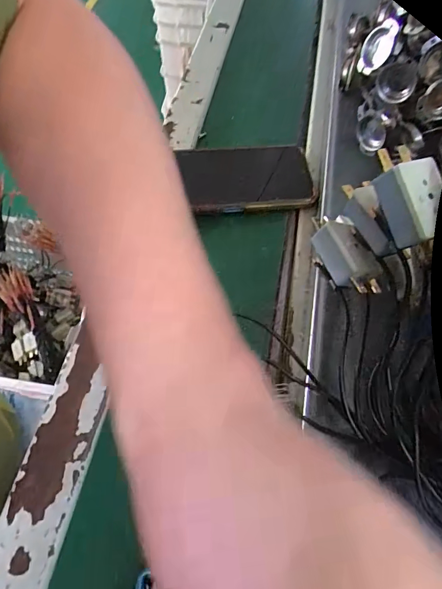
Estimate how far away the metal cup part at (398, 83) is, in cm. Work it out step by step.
Edges: (375, 81), (417, 81)
Real size ≈ 3.2 cm
Size in the image = 417 − 375 = 42 px
Focal length ≈ 400 px
Depth = focal length × real size ÷ size in the image = 400 × 3.2 ÷ 42 = 30.5 cm
